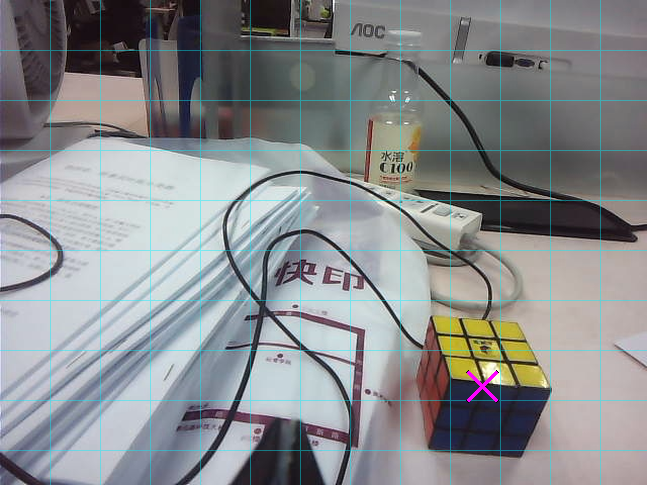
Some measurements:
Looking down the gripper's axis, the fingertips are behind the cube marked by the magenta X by 12 centimetres.
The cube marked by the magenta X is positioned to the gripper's right.
